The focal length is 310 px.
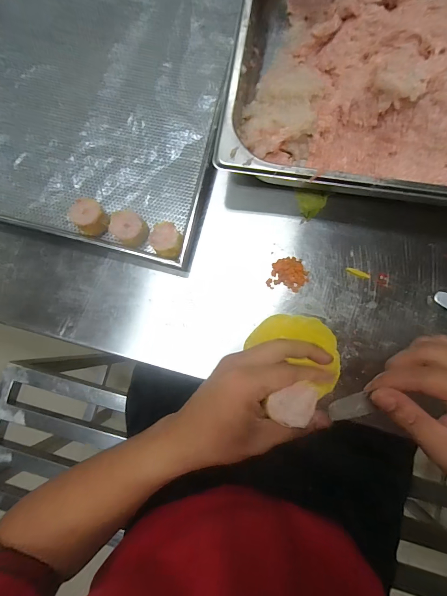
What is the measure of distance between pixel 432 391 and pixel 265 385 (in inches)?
4.66

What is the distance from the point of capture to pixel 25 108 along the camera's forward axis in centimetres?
43.0

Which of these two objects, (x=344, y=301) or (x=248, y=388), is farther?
(x=344, y=301)

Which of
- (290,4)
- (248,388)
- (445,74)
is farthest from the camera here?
(290,4)

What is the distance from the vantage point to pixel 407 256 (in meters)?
0.380

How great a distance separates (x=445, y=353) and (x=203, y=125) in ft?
1.229

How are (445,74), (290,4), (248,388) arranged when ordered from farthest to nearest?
1. (290,4)
2. (445,74)
3. (248,388)

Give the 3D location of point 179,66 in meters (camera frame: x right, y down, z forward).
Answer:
(-0.059, -0.311, 0.423)

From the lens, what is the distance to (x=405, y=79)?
0.315 metres

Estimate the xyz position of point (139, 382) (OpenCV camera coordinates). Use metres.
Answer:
(-0.131, 0.131, 0.488)

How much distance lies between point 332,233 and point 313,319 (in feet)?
0.360

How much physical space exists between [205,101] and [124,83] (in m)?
0.116

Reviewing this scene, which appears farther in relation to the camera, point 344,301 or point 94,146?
point 94,146

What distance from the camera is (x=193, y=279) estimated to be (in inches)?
15.76

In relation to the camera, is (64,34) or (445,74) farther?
(64,34)

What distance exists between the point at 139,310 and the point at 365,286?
279 mm

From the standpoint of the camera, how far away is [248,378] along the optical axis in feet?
0.790

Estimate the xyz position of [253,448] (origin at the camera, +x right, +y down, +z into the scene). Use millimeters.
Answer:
(23, 117, 244)

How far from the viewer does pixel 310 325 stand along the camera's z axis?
1.220 ft

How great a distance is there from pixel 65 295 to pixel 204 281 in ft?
0.586

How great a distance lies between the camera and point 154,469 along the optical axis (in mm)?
262

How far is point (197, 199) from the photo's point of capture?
0.383 meters

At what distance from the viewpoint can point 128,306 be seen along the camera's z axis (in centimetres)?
39.3
